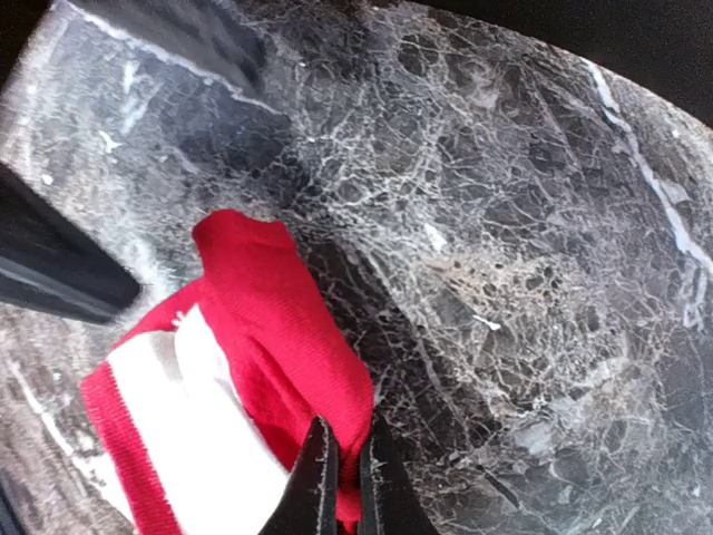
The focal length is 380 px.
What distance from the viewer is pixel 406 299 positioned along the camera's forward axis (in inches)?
4.34

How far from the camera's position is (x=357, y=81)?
0.402 ft

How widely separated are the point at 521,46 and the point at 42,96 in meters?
0.248

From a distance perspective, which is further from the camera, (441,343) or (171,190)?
(171,190)

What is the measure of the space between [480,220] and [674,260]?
72 mm

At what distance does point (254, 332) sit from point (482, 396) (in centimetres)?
6.7

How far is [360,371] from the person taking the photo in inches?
3.40

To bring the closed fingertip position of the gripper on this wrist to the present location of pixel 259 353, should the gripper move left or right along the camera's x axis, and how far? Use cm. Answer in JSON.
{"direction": "left", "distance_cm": 2.2}

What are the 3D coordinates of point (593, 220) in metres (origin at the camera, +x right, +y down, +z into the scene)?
(0.078, -0.015, 0.102)

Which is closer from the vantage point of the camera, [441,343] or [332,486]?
[332,486]

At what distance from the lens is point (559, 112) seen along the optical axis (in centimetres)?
10.9

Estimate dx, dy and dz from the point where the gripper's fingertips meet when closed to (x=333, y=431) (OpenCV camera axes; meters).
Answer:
(-0.003, -0.016, -0.016)

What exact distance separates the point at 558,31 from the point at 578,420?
13.1cm

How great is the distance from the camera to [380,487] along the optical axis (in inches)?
2.40

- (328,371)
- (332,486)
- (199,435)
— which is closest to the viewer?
(332,486)

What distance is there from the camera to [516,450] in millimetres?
98

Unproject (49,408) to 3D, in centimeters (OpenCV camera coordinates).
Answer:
(-13.6, 6.5, 13.0)

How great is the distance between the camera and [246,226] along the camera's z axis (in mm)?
94

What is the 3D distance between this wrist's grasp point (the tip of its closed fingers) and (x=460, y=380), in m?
0.039

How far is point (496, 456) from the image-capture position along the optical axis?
0.324 ft

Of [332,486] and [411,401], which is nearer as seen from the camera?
[332,486]

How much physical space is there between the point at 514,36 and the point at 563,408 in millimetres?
129

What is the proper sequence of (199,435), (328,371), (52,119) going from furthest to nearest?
(52,119)
(199,435)
(328,371)

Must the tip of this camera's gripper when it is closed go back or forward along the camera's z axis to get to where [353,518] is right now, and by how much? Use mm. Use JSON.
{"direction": "back", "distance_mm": 27}

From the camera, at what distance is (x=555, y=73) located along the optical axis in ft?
0.362

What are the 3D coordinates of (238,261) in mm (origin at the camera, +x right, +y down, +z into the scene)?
(-26, -1, 92)

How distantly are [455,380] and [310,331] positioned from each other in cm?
4.7
